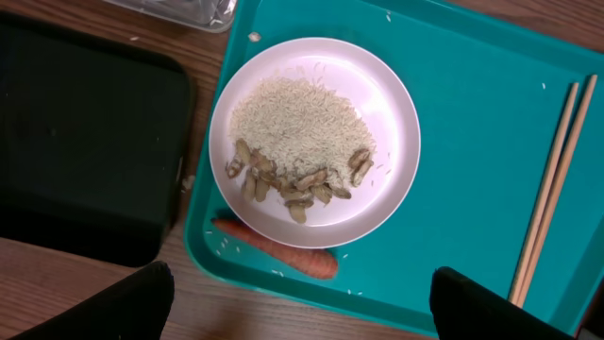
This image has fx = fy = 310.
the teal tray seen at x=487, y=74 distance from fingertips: 27.9 centimetres.
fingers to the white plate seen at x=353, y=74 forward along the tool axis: 21.3 centimetres.
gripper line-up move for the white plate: Right: 4.5 centimetres, then up: 2.9 centimetres.
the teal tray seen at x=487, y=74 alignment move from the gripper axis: Right: 16.9 centimetres, then up: 2.9 centimetres.
